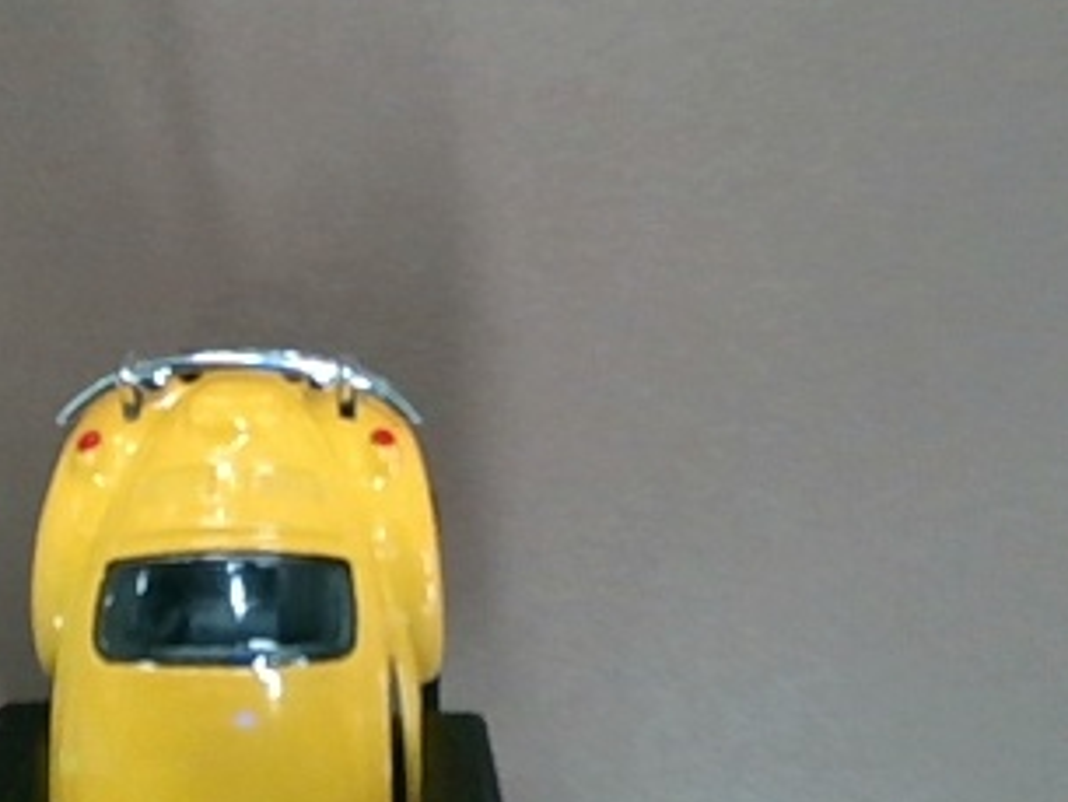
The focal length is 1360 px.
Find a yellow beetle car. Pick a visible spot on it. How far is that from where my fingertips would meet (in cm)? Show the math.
Where the fingertips would meet: pixel (248, 789), depth: about 16.4 cm
Yellow beetle car: pixel (239, 621), depth: about 13.5 cm
Ahead = object depth - fingertip depth = 13.5 - 16.4 = -2.9 cm
Right of the fingertips: about 0.1 cm
Down from the fingertips: about -2.7 cm
Straight-line distance = sqrt(ahead^2 + right^2 + down^2) = sqrt((-2.9)^2 + 0.1^2 + (-2.7)^2) = 4.0 cm
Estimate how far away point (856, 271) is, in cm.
16.7
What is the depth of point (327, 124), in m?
0.165
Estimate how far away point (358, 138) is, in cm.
16.5
